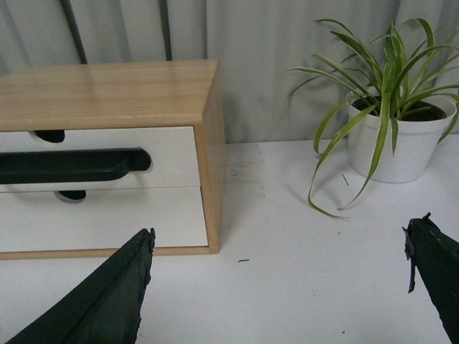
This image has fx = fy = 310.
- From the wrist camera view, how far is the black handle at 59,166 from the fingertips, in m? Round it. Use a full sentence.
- The distance from the fingertips to the black handle at 59,166 is 0.31 m.
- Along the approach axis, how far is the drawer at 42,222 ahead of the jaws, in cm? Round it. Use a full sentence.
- Moving straight along its axis, the tool tip reaches the level of the drawer at 42,222 after 23 cm.
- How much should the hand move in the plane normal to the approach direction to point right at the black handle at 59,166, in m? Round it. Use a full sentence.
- To center the black handle at 59,166 on the tool axis, the gripper moves 0.21 m left and 0.10 m down.
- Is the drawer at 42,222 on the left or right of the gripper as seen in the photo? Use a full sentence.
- The drawer at 42,222 is positioned to the gripper's left.
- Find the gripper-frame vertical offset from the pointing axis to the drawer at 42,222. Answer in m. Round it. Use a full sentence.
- In the tool frame, the vertical correction needed to align with the drawer at 42,222 is 0.20 m down.
